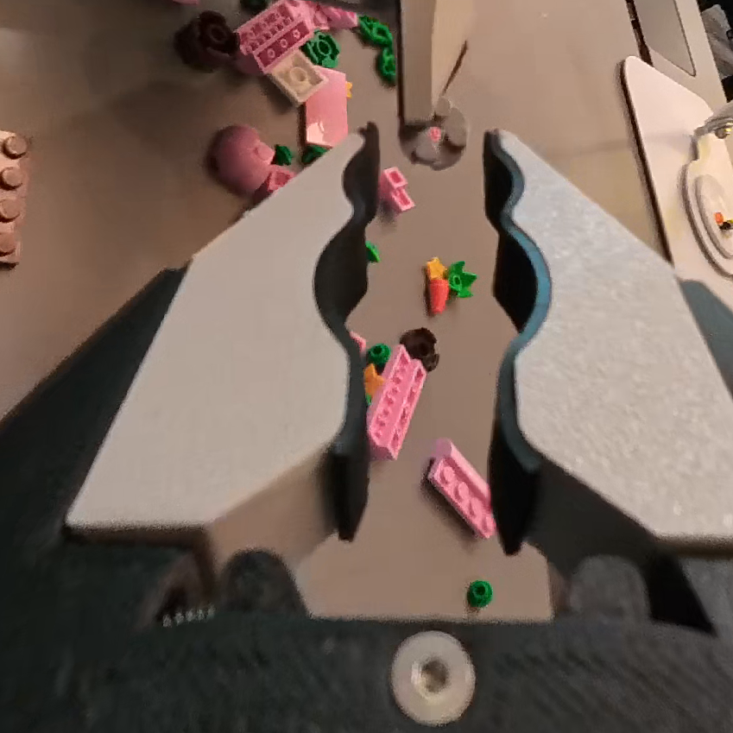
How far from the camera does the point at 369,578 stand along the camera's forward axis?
0.224m

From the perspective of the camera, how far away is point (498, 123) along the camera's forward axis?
314mm

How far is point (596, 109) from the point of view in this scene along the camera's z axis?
0.388 meters

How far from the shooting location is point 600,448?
0.073 metres

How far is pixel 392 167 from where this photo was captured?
259 millimetres

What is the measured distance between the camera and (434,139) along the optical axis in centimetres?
14.4

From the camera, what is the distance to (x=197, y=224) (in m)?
0.200

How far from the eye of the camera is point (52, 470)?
76mm

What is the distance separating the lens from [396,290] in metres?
0.250
